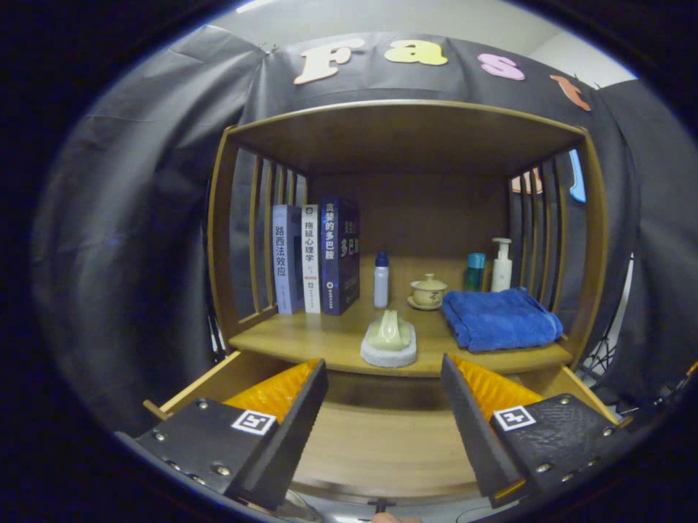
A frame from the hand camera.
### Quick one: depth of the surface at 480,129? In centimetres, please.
27.0 centimetres.

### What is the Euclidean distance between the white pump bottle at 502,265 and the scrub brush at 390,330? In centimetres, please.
33.8 centimetres.

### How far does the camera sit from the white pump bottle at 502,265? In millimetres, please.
447 millimetres.

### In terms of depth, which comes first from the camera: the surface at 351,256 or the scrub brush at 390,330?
The scrub brush at 390,330.

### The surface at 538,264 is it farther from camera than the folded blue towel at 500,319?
Yes.

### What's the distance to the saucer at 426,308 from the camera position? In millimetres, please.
475 millimetres.

